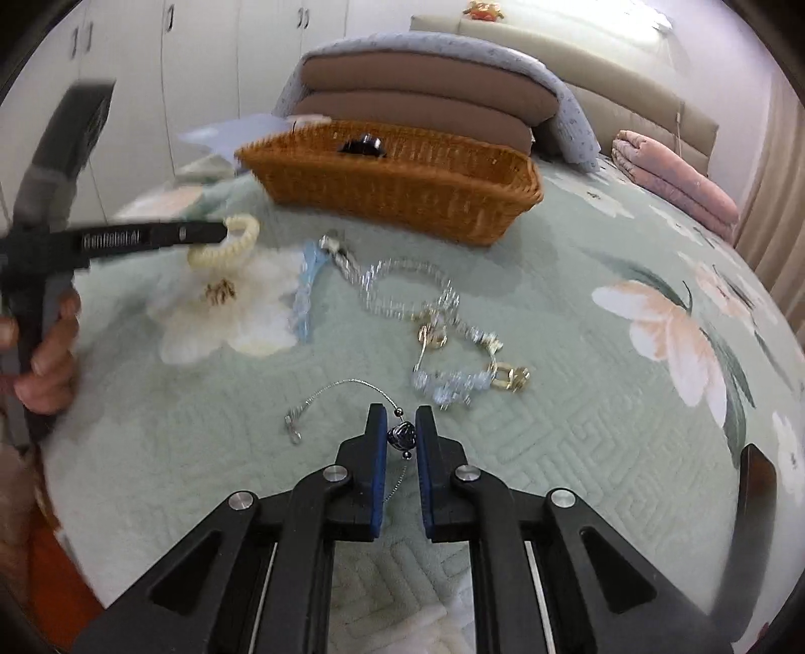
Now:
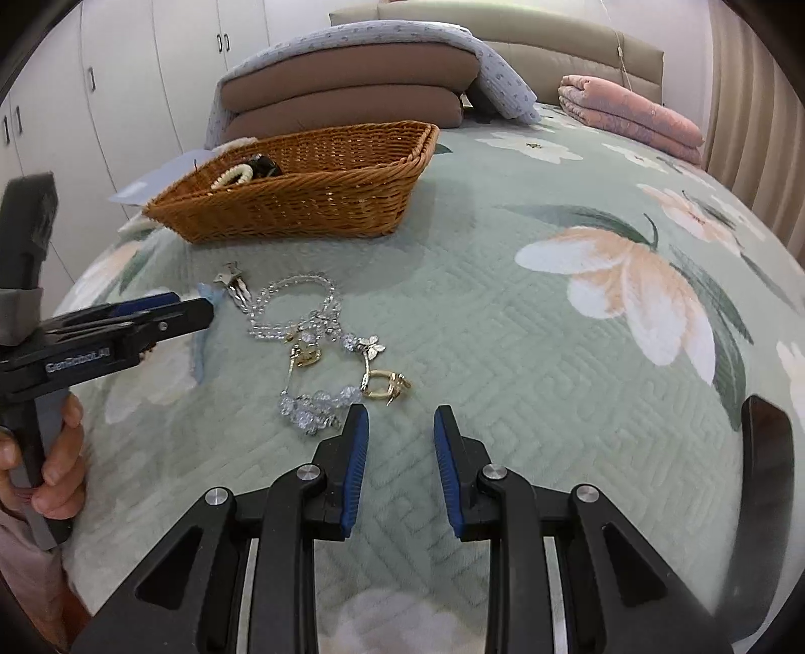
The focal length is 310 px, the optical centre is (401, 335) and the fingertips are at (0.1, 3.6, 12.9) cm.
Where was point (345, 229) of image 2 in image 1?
[451, 232]
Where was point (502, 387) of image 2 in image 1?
[589, 397]
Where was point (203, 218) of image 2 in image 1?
[303, 179]
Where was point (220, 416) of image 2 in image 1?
[330, 379]
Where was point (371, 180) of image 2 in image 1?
[498, 197]
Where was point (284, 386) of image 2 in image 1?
[412, 361]
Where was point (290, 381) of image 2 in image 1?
[420, 358]
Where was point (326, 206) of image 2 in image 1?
[445, 206]
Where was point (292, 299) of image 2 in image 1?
[404, 283]
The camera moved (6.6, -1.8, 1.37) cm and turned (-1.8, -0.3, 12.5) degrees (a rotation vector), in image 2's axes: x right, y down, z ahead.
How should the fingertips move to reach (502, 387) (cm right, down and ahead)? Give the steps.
Match in image 1: (589, 397)
Lens distortion: too large to triangulate
Estimated depth ~ 13.8 cm
Right of the camera ~ 4.7 cm
Down from the camera ~ 2.4 cm
From the fingertips = (right, down, depth) - fingertips = (4.7, 2.4, 13.8) - (0.1, 3.6, 12.9) = (4.6, -1.2, 0.9) cm
Would closing now pinch that exact spot? maybe
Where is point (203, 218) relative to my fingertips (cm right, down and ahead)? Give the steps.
Match in image 1: (303, 179)
Lens distortion: too large to triangulate
Estimated depth ~ 22.0 cm
Right of the camera ~ -17.6 cm
Down from the camera ~ -10.4 cm
From the fingertips = (right, down, depth) - fingertips = (-17.6, -10.4, 22.0) - (0.1, 3.6, 12.9) = (-17.7, -14.0, 9.1) cm
Would closing now pinch that exact spot? no
